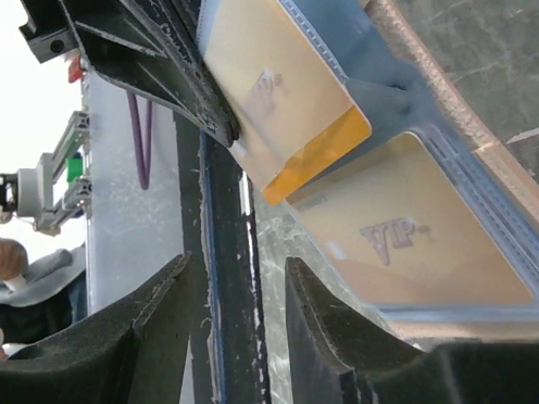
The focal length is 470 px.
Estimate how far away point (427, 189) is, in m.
0.122
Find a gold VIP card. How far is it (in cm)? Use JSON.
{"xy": [305, 125], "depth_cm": 13.1}
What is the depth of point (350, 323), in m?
0.090
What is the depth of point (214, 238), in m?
0.402
